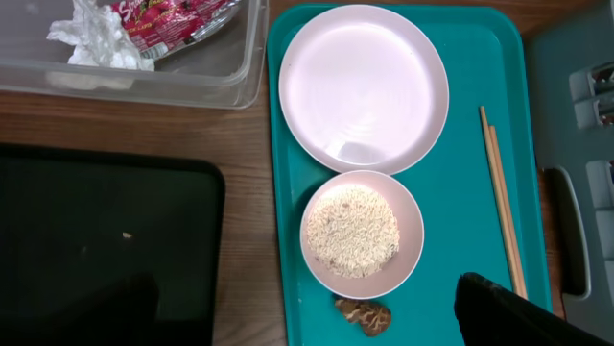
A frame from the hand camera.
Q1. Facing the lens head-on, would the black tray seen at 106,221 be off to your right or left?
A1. right

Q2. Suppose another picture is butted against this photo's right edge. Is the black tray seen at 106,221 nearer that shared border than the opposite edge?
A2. no

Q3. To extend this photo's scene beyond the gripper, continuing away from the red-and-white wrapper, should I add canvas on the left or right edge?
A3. right

